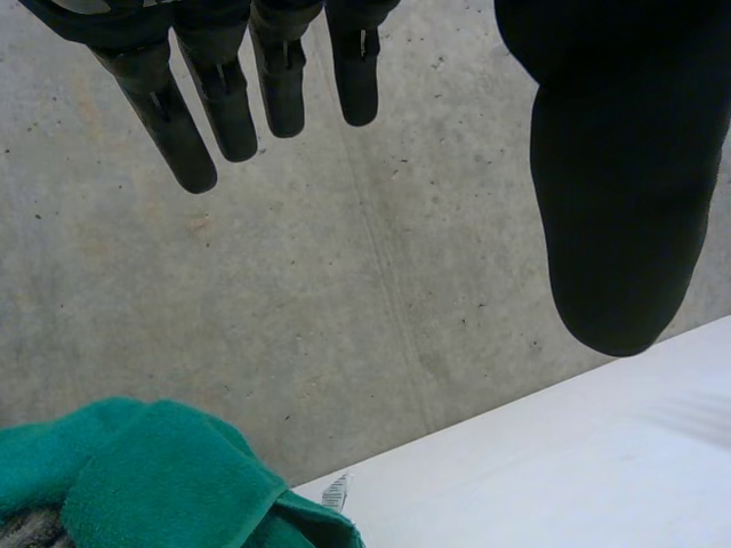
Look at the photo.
Work out how far point (516, 353) is from the camera's viewpoint. In millimetres, please. No need to be exact. Leave out the unit. Answer: 745
Where along the depth axis is point (407, 193), counting from the camera? In millimetres, please. No need to be exact. Leave out the unit. Answer: 711
Depth of point (264, 370) from the viewer? In millimetres, please. No need to be exact. Leave out the unit. Answer: 653
What distance is point (660, 475) from the camera at? In millimetres, please. No need to be exact. Leave out the unit. Answer: 432
Find the real distance, not the image one, between point (104, 262) and point (3, 118). In millimetres, please. No need to be exact. Leave out the unit. Answer: 226
Estimate the true distance between point (264, 370) and point (407, 193). In millimetres, please. No need to be exact. Leave out the unit. Answer: 348
